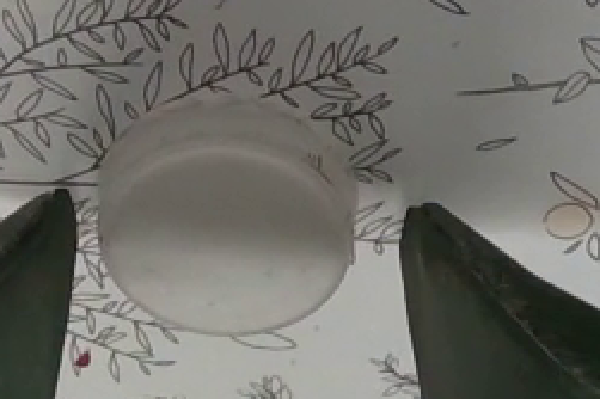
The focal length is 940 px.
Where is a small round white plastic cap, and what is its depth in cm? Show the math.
Position in the image: (228, 216)
Edge pixels: (99, 216), (354, 216)
Size in pixels = 354 − 99 = 255 px
Physical size ≈ 3.9 cm
Depth = focal length × physical size / size in pixels = 940 × 3.9 / 255 = 14.4 cm
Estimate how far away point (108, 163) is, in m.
0.148
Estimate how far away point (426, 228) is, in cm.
13.2
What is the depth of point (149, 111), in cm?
14.3
